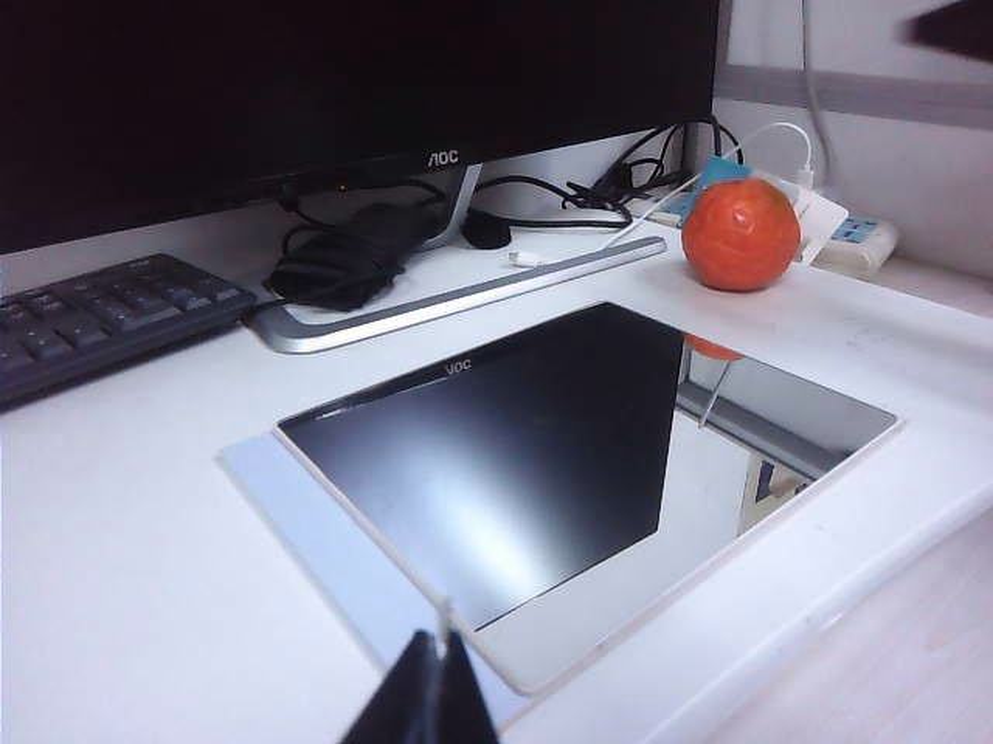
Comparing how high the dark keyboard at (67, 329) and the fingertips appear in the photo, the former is higher.
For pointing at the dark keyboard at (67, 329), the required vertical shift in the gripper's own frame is down.
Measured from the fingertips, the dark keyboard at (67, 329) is 39.6 cm away.
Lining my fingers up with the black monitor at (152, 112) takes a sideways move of 18.4 cm left.
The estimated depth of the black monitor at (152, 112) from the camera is 37.6 cm.
